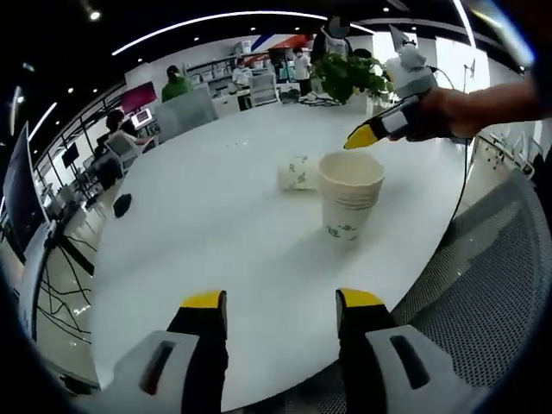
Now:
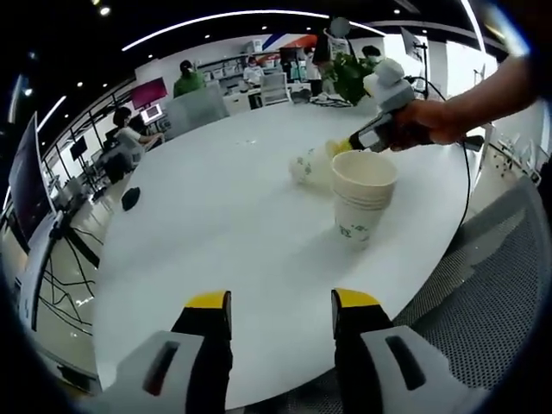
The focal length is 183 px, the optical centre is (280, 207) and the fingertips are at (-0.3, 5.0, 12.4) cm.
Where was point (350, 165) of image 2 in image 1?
[335, 166]
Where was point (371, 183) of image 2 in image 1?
[356, 183]
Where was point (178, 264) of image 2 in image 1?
[172, 267]
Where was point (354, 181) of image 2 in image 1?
[340, 182]
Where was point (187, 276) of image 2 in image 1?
[181, 278]
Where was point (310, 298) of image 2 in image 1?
[302, 299]
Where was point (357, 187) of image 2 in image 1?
[343, 188]
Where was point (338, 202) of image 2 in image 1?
[325, 203]
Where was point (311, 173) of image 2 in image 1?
[305, 181]
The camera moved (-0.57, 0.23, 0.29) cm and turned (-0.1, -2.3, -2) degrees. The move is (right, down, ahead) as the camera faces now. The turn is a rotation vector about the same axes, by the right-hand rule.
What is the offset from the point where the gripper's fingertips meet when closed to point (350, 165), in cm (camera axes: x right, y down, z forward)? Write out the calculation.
Match in image 1: (335, 166)
Lens distortion: small
Corrected for the turn = (335, 166) rotated by (0.1, 2.3, 2) degrees = (345, 167)
Shift in x = 345 − 350 = -5 px, too small to triangulate
Depth ≈ 20.2 cm
Right of the camera ≈ 8.3 cm
Down from the camera ≈ -5.0 cm
From the fingertips = (right, down, depth) − fingertips = (8.3, -5.0, 20.2) − (-0.3, 5.0, 12.4) = (8.6, -10.0, 7.8) cm
If I closed now, would that point be between the fingertips? no
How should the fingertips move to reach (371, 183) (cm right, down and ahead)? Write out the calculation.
Match in image 1: (356, 183)
Lens distortion: small
Corrected for the turn = (356, 183) rotated by (0.1, 2.3, 2) degrees = (366, 185)
Shift in x = 366 − 371 = -5 px, too small to triangulate
Depth ≈ 20.3 cm
Right of the camera ≈ 11.1 cm
Down from the camera ≈ -2.9 cm
From the fingertips = (right, down, depth) − fingertips = (11.1, -2.9, 20.3) − (-0.3, 5.0, 12.4) = (11.4, -7.9, 7.9) cm
If I closed now, would that point be between the fingertips? no
